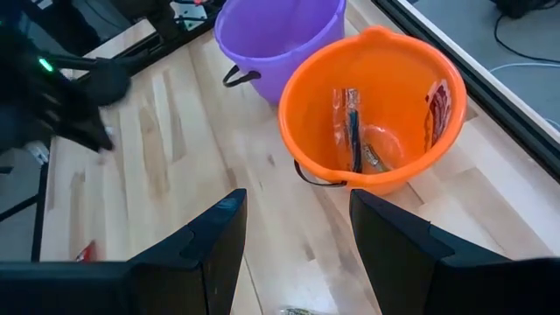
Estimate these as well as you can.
Quick one: in the hand's frame, is the purple bucket @ (275, 35) up or down from the tool line, and how far, in millimetres? Estimate: 77 mm up.
how far is the orange bucket @ (372, 104) away from the gripper tips
[millimetres] 283 mm from the fingertips.
What forward advance puts the fingertips level with the purple bucket @ (275, 35), in millimetres? Around 419 mm to go.
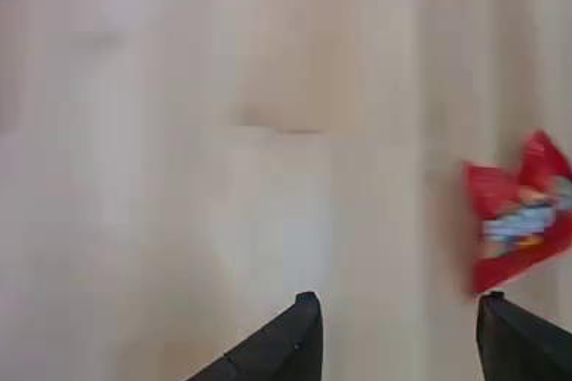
how far is the red packet @ (523, 227) away from the gripper tips
[millimetres] 144 mm from the fingertips.
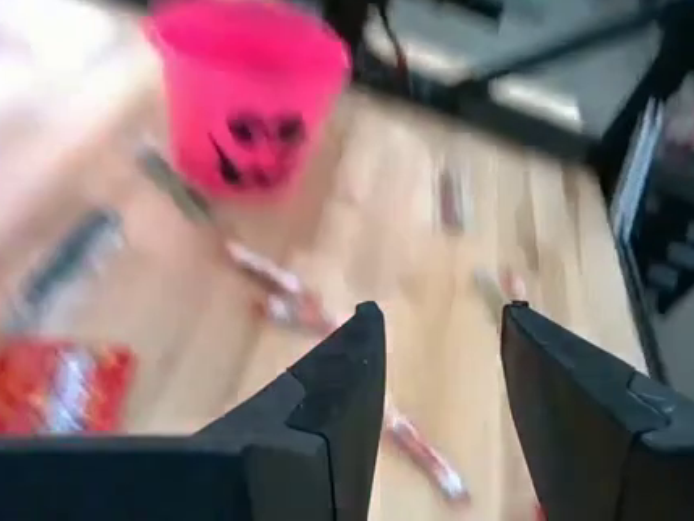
how far is the pink bucket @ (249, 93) away from the gripper tips
[millimetres] 295 mm from the fingertips.
